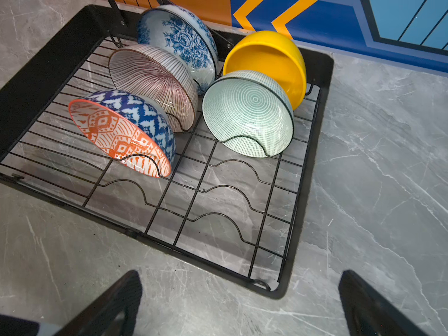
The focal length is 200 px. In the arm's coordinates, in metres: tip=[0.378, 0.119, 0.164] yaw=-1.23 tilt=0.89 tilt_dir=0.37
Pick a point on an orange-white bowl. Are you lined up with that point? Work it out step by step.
Orange-white bowl: pixel (116, 133)
Where the gripper would land if lowered vertically: (246, 269)
Error right in the image ≈ -0.171 m
Error up in the image ≈ 0.156 m
Image right, in the arm's axes = (cos(yaw), sin(yaw)) = (cos(-1.23), sin(-1.23)) = (0.334, -0.942)
Image up, in the arm's axes = (-sin(yaw), cos(yaw)) = (0.942, 0.334)
Move = error right × image right + error up × image up = -0.171 × (0.334, -0.942) + 0.156 × (0.942, 0.334) = (0.090, 0.213) m
Target = tip + move = (0.378, 0.119) + (0.090, 0.213) = (0.468, 0.332) m
Distance to move = √(0.090² + 0.213²) = 0.231 m
Lined up (within 0.02 m)? 0.231 ≥ 0.02, so no
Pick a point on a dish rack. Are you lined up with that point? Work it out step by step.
Dish rack: pixel (32, 88)
Where the gripper would land if lowered vertically: (246, 269)
Error right in the image ≈ -0.313 m
Error up in the image ≈ 0.231 m
Image right, in the arm's axes = (cos(yaw), sin(yaw)) = (cos(-1.23), sin(-1.23)) = (0.334, -0.942)
Image up, in the arm's axes = (-sin(yaw), cos(yaw)) = (0.942, 0.334)
Move = error right × image right + error up × image up = -0.313 × (0.334, -0.942) + 0.231 × (0.942, 0.334) = (0.113, 0.372) m
Target = tip + move = (0.378, 0.119) + (0.113, 0.372) = (0.491, 0.491) m
Distance to move = √(0.113² + 0.372²) = 0.389 m
Lined up (within 0.02 m)? 0.389 ≥ 0.02, so no
